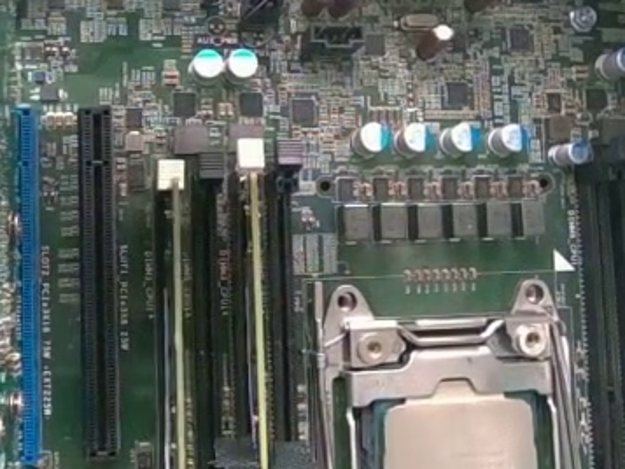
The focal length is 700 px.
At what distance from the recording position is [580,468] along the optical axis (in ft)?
0.69

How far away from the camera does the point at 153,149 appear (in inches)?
7.27

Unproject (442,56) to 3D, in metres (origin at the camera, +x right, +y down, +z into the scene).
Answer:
(0.037, -0.052, 0.207)

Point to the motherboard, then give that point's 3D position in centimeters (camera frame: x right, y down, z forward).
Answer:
(65, 39), at (-6.7, -5.3, 18.0)

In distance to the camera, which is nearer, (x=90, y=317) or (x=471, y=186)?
(x=90, y=317)

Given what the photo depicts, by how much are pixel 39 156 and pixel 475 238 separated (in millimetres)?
124

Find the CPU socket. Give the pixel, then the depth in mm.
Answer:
[449, 415], 197 mm

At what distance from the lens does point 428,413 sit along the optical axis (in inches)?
7.70

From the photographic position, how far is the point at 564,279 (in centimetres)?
21.4

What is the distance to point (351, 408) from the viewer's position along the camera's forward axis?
0.629ft

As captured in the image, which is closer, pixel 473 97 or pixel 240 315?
pixel 240 315

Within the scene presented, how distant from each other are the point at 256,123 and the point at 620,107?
11.2cm

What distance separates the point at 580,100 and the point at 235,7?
107 mm

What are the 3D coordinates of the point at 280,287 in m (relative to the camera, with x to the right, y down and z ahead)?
(-0.009, 0.014, 0.190)

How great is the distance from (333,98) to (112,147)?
6.4 cm

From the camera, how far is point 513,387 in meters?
0.20

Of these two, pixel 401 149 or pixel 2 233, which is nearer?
pixel 2 233

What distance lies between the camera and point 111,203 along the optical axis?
176 millimetres

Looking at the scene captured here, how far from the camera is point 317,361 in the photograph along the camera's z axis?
0.628 ft
